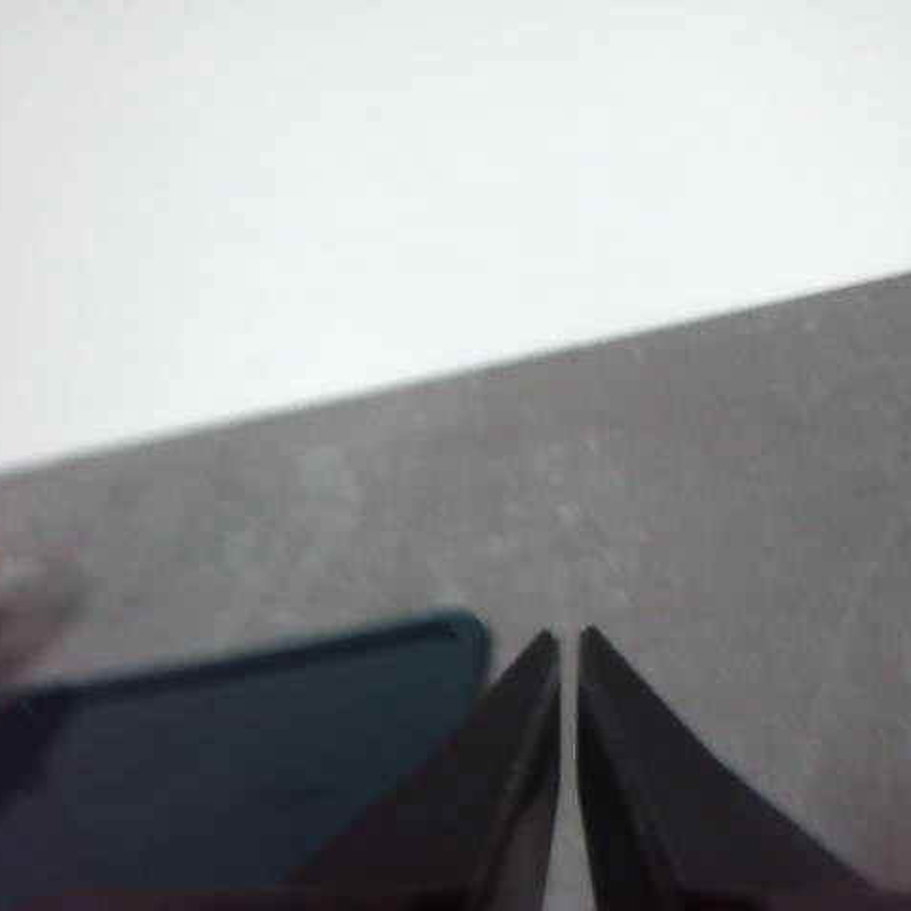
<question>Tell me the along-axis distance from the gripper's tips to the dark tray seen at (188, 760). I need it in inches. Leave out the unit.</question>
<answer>7.8</answer>
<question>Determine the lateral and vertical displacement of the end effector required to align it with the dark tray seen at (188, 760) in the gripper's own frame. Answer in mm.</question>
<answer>164 left, then 189 down</answer>
